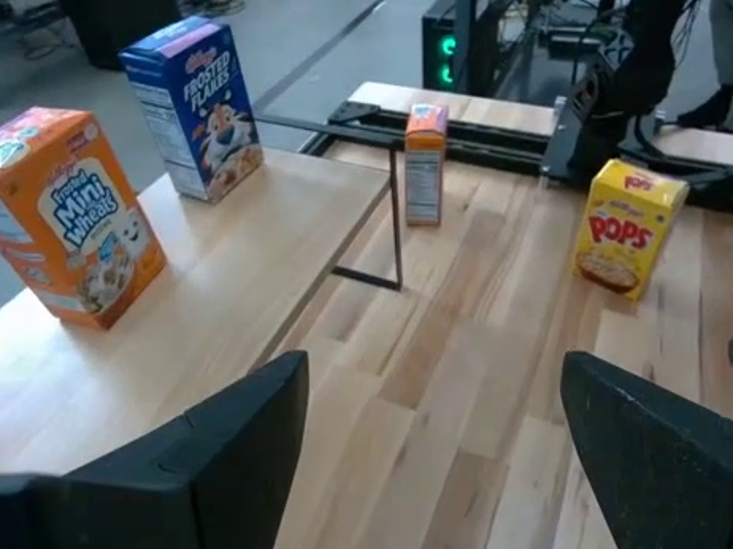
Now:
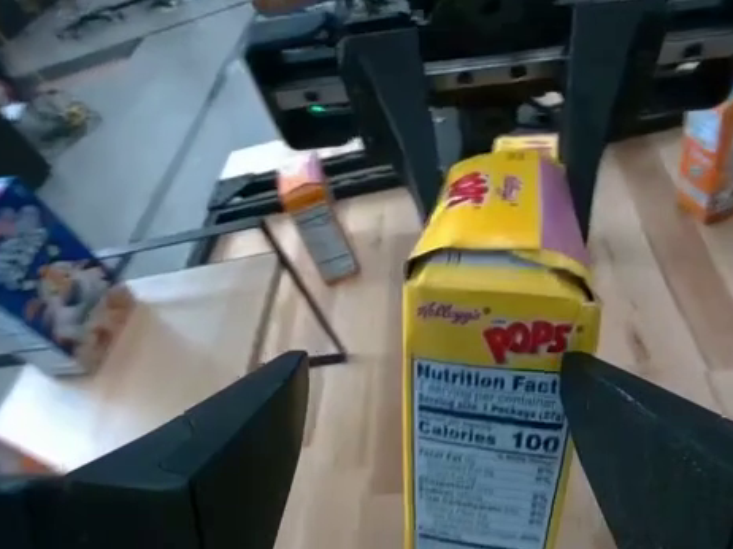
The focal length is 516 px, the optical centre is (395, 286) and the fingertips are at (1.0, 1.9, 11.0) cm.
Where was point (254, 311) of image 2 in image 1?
[354, 214]
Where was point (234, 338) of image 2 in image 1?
[328, 230]
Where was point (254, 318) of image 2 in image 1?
[352, 219]
